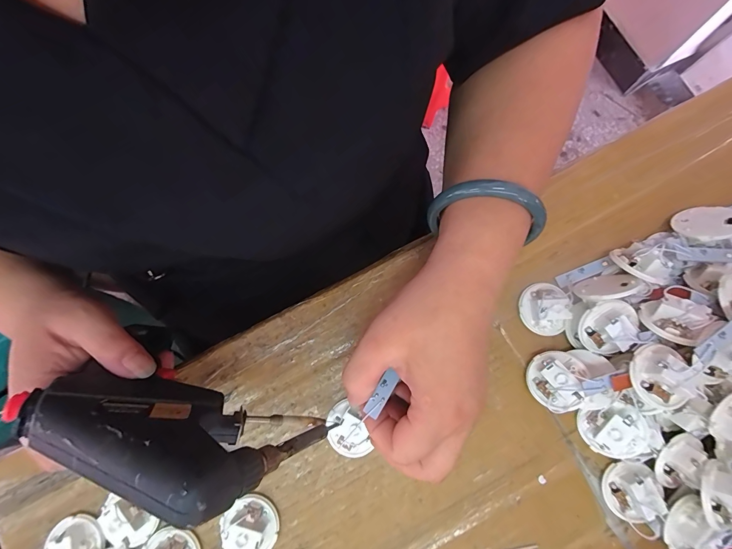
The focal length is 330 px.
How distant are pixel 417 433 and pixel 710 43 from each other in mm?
1618

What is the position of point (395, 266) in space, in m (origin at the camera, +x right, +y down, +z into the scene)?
(0.023, -0.006, 0.259)

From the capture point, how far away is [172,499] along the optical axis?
12.5 cm

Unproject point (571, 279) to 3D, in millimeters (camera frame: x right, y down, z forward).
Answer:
(157, 4, 253)

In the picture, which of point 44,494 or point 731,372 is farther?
point 44,494

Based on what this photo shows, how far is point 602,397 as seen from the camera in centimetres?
21.7

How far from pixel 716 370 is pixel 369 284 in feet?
0.718

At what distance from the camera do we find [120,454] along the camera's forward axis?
0.445 ft

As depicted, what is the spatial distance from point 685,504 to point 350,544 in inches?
8.64

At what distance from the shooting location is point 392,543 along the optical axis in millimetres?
224

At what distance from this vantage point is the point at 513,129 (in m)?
0.220

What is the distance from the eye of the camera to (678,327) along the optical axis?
20.5 cm

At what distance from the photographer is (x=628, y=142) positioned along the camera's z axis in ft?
0.866

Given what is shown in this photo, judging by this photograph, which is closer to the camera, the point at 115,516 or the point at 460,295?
the point at 460,295

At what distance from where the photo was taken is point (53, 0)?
120 millimetres

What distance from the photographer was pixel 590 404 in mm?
219

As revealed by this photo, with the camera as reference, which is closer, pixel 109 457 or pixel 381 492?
pixel 109 457

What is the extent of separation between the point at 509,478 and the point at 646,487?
83mm

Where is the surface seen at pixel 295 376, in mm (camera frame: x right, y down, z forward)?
(-52, 75, 245)

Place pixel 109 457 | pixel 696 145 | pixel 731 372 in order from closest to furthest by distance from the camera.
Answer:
pixel 109 457, pixel 731 372, pixel 696 145

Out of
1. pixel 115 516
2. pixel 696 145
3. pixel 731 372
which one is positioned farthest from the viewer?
pixel 696 145

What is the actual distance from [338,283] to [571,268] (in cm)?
18.1

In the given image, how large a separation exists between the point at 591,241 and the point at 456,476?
0.205m
